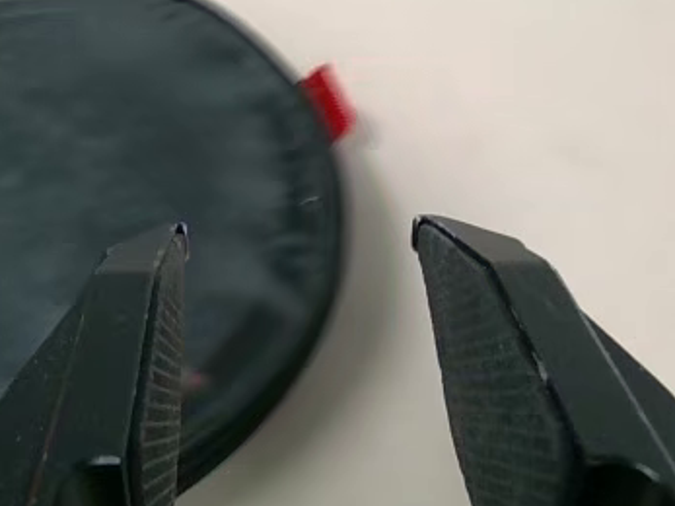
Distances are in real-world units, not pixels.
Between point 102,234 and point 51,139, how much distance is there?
0.034m

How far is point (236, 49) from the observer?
22.9cm

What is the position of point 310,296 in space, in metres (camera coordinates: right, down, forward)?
(-0.007, 0.011, 0.192)

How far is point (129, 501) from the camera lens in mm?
62

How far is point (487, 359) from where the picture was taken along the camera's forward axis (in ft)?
0.268

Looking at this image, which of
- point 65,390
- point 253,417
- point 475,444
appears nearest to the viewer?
point 65,390

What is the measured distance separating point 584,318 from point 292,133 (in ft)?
0.497

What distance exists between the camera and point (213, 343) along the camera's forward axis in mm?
181

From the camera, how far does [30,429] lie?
63mm

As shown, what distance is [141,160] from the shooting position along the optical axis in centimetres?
20.8

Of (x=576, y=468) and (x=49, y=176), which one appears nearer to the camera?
(x=576, y=468)

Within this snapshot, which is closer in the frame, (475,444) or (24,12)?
(475,444)

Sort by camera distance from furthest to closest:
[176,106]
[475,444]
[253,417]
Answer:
1. [176,106]
2. [253,417]
3. [475,444]

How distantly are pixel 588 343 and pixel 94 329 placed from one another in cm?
4.5

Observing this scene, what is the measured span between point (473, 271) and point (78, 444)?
4.4 cm

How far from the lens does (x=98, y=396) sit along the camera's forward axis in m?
0.065

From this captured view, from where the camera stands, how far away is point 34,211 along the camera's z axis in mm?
197

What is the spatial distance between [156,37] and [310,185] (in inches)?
2.73

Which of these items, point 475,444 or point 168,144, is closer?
point 475,444

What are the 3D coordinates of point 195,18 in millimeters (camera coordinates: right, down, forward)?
(-44, -73, 232)

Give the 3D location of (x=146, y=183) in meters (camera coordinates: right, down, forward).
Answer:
(-0.052, -0.019, 0.205)

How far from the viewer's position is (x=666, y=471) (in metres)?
0.065

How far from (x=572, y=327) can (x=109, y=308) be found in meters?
0.043
